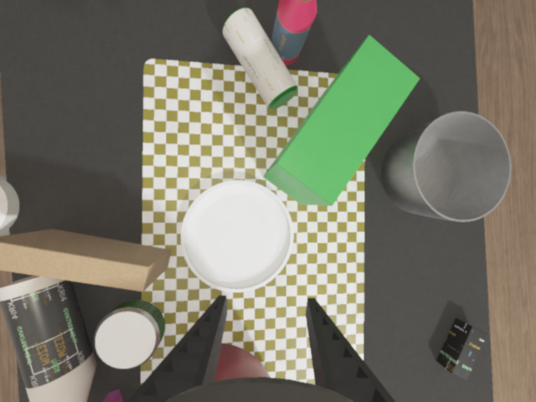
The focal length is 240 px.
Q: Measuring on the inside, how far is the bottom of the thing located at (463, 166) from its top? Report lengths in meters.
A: 0.078
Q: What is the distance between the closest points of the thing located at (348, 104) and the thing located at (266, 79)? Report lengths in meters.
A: 0.034
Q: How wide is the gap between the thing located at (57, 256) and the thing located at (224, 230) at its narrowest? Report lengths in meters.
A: 0.018
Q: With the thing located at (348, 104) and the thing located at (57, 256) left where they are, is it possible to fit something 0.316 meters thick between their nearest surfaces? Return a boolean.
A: false
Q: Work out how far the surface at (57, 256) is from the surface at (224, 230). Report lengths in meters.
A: 0.198
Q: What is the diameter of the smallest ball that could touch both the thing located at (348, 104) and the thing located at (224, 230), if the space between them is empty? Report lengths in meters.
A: 0.012
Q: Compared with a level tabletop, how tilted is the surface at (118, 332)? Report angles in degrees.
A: 0
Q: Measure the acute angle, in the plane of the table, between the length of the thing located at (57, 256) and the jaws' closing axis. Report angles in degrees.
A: 10
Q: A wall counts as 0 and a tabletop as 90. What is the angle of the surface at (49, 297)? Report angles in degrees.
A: 39
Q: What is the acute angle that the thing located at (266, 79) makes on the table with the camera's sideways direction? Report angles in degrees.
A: 57
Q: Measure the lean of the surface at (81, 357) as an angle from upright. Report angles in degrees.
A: 14
